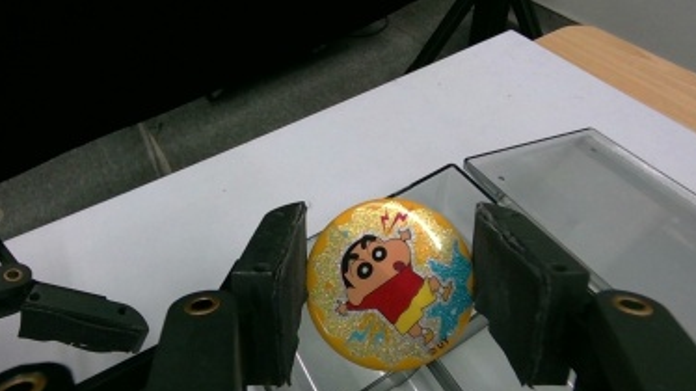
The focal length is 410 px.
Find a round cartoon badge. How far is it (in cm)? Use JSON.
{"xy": [389, 280], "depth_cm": 8.6}
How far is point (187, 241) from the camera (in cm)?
23.7
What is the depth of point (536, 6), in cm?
133.1
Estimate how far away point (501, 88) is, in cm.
30.1
